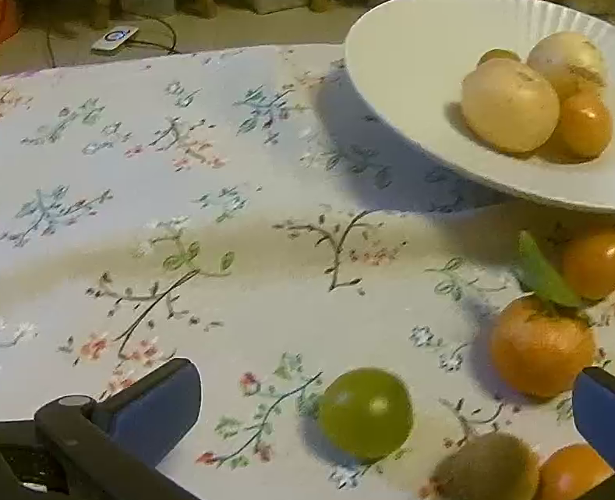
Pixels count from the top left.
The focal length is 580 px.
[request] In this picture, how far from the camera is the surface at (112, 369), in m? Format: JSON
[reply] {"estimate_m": 0.203}
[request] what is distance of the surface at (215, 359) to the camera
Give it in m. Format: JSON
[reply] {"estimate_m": 0.209}
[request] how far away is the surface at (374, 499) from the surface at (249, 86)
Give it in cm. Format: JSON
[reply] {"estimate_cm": 22.6}
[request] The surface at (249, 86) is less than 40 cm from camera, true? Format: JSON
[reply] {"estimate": true}
